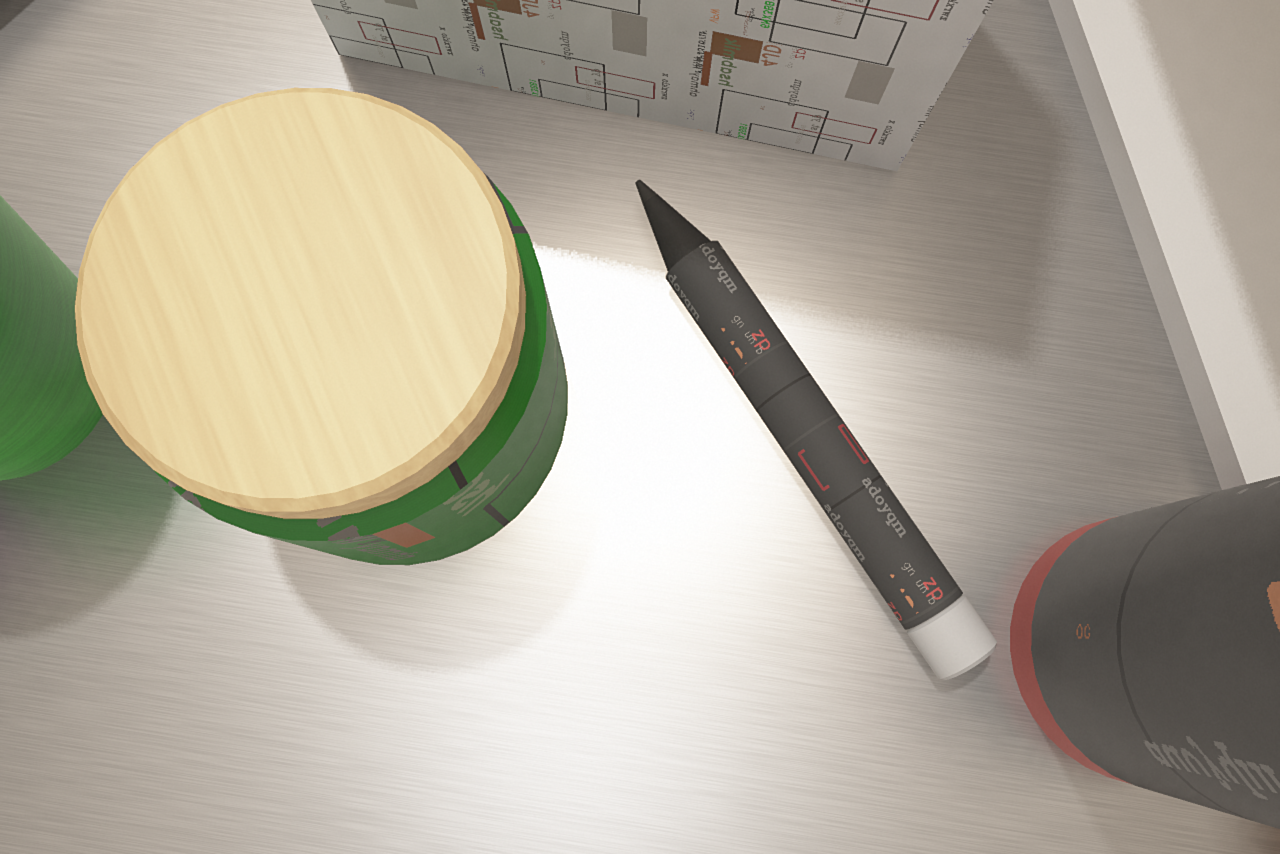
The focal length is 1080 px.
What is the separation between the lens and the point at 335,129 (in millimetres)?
192

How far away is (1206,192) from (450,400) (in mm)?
211

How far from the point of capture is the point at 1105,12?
0.290 m

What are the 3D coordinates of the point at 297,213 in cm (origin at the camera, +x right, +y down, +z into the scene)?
(-6.0, -3.7, 18.9)

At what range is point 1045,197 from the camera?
29.2cm

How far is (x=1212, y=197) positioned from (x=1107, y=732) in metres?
0.145

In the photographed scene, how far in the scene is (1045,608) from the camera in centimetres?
24.9

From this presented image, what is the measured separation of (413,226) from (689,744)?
14.5cm

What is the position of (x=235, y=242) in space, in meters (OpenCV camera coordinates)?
(-0.070, -0.032, 0.188)

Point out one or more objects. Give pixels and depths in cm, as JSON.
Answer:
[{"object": "jar", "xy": [325, 328], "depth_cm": 18.5}]

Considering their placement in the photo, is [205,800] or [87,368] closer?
[87,368]

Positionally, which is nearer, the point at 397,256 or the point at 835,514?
the point at 397,256

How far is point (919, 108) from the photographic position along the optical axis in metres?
0.258

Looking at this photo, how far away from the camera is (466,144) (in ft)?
0.964

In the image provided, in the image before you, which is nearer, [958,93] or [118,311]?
[118,311]

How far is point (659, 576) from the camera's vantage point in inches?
10.70

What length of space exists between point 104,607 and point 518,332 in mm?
150

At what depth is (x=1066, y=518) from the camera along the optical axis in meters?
0.275
